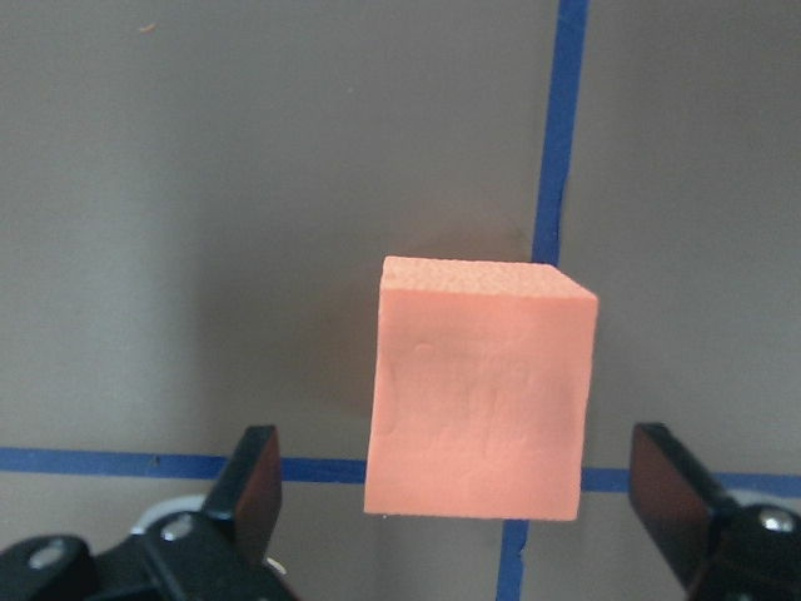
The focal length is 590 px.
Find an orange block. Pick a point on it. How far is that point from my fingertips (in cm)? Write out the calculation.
Where the fingertips would meet: at (452, 440), depth: about 15.9 cm
Orange block: at (484, 362), depth: about 15.9 cm
Ahead = object depth - fingertip depth = 15.9 - 15.9 = 0.0 cm
Right of the fingertips: about 0.9 cm
Down from the fingertips: about -2.1 cm
Straight-line distance = sqrt(ahead^2 + right^2 + down^2) = sqrt(0.0^2 + 0.9^2 + (-2.1)^2) = 2.3 cm
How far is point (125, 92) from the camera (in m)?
0.199
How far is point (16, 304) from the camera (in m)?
0.214
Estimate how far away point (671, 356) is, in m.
0.222
